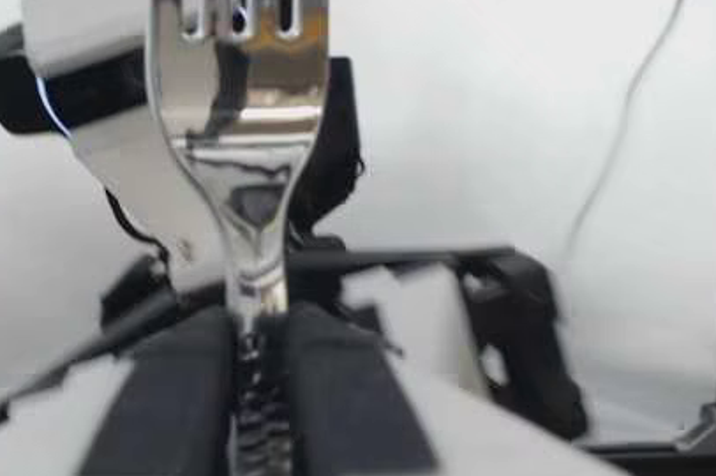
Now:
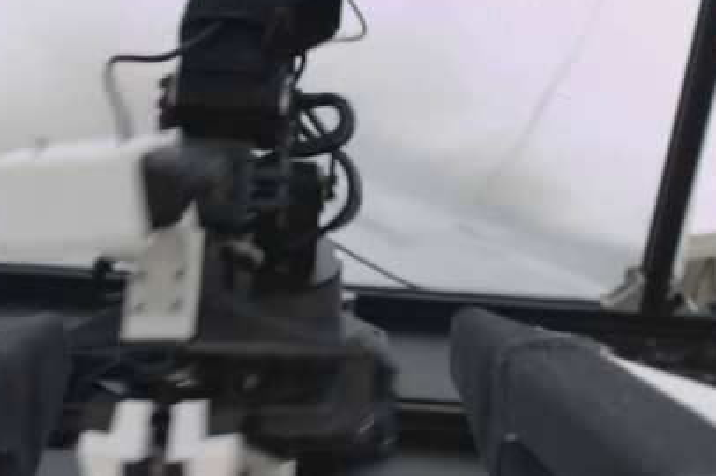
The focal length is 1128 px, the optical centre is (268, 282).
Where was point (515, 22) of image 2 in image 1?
[538, 137]
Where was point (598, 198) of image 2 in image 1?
[658, 323]
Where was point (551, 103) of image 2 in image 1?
[590, 222]
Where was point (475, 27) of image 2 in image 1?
[493, 148]
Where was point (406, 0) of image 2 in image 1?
[412, 127]
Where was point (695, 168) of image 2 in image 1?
out of view
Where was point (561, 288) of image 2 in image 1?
[629, 431]
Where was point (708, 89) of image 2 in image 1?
out of view
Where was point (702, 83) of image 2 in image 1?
out of view
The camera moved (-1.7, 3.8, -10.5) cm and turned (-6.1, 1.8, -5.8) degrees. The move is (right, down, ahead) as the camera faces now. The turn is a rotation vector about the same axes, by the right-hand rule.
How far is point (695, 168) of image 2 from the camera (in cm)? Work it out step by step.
Match in image 1: out of view, so can't triangulate
Estimated depth ≈ 81.7 cm
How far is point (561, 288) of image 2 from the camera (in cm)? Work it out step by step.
Match in image 1: (629, 431)
Lens distortion: small
Without the rotation = (629, 431) rotated by (6.1, -1.8, 5.8) degrees = (576, 343)
Parallax in y = 343 - 288 = 55 px
Pixels from centre = 343 - 282 = 61 px
Depth = (focal length × move down - pixels from centre × move ahead) / parallax = (1128 × 3.8 - 61 × (-10.5)) / 55 = (4286.4 - (-640.5)) / 55 = 4926.9 / 55 = 89.6 cm
